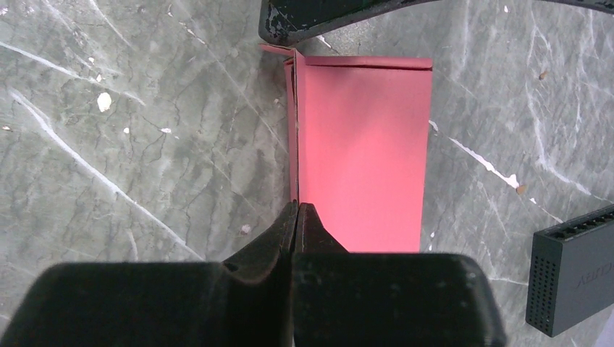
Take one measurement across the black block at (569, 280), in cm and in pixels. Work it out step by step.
Actual span ≈ 10.5 cm
Endpoints: (569, 220), (569, 328)
Span in pixels = 328 − 220 = 108 px
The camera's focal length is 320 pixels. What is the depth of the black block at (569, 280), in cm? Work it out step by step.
Depth = focal length × actual span / span in pixels = 320 × 10.5 / 108 = 31.1 cm
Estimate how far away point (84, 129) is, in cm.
14.3
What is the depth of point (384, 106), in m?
0.167
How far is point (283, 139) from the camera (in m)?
0.180
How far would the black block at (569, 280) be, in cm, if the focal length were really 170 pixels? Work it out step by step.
Depth = focal length × actual span / span in pixels = 170 × 10.5 / 108 = 16.5 cm
